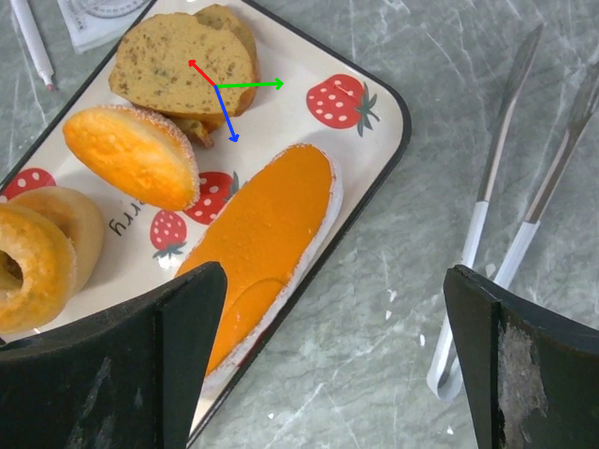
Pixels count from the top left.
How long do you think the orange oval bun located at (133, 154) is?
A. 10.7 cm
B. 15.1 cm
A

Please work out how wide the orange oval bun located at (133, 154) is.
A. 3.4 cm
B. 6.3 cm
B

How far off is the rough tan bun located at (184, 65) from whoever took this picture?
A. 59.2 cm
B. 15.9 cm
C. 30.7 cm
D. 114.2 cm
C

